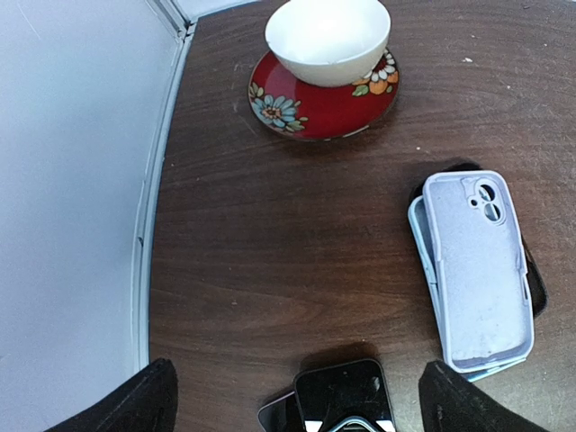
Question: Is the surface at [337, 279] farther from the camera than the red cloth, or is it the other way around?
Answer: I don't see any red cloth in this image.

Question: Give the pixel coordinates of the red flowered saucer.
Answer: [315, 106]

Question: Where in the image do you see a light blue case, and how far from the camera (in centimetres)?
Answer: [418, 223], 22.5 centimetres

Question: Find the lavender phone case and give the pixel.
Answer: [476, 270]

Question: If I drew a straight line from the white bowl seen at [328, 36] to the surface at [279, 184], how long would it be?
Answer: About 17.0 centimetres apart.

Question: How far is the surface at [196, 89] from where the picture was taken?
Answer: Maybe 34.6 centimetres.

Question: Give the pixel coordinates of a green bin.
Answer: I don't see the green bin anywhere in the frame.

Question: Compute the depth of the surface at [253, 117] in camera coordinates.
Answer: Maybe 31.1 centimetres.

